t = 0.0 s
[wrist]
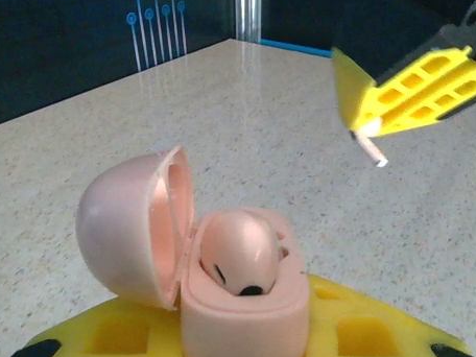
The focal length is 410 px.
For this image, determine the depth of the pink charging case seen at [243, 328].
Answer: 5.6 cm
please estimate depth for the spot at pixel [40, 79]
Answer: 53.7 cm
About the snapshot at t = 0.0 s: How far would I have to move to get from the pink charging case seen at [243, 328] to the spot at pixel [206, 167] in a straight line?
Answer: 36.6 cm
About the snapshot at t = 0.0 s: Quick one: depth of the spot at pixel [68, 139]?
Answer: 47.4 cm
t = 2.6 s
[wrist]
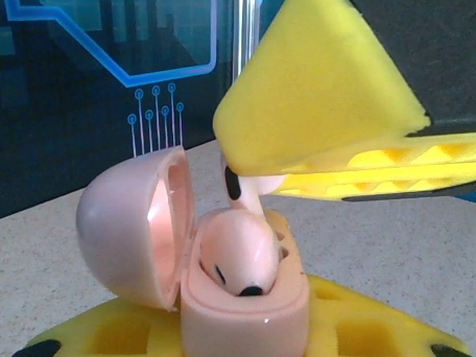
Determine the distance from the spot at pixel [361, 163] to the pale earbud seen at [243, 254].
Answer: 3.1 cm
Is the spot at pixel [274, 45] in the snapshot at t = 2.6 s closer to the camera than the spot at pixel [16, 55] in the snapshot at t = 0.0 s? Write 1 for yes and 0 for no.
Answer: 1
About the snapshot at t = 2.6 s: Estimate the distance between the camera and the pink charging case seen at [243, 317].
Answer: 5.6 cm
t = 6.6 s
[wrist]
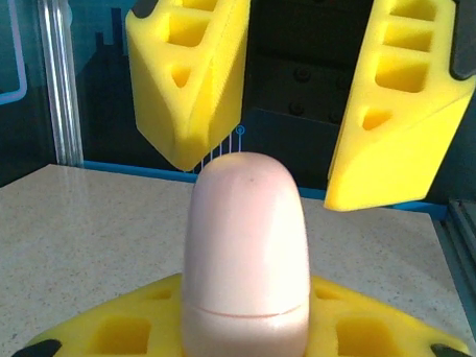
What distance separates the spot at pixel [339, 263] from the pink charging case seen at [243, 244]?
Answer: 47.5 cm
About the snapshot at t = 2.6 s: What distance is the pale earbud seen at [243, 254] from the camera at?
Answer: 6.1 cm
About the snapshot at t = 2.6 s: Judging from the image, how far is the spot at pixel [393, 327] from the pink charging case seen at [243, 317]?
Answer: 2.7 cm
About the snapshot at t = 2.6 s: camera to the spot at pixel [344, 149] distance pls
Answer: 6.8 cm
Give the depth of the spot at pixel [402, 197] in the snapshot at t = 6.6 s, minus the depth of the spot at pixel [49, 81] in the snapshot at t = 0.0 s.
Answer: -45.3 cm
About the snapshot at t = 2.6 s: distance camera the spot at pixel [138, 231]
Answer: 5.8 cm
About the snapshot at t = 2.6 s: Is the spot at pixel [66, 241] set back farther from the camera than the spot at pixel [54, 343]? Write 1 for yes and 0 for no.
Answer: 1
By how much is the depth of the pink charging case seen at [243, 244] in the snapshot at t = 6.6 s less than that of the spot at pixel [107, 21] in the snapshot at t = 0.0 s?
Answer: 52.8 cm
